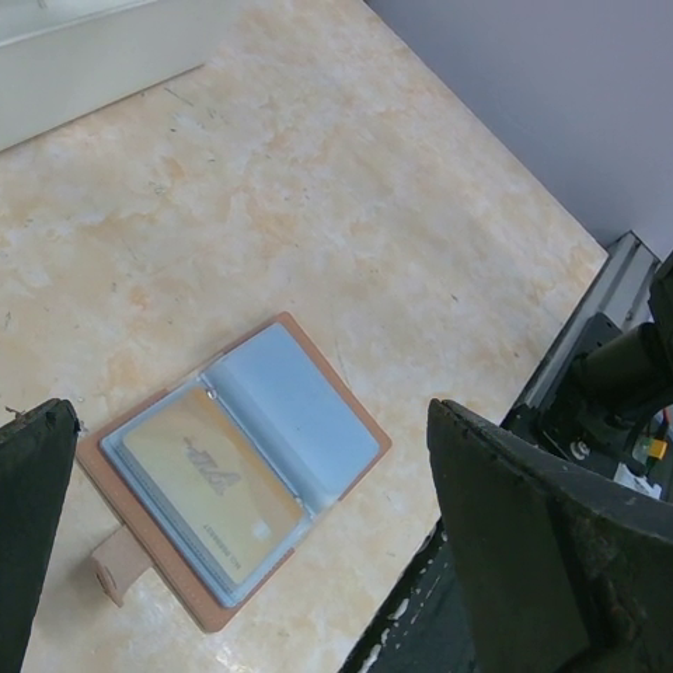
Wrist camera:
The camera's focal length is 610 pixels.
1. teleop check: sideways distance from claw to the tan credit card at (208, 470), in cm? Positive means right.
-2.0
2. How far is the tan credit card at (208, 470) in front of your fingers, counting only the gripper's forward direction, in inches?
2.3
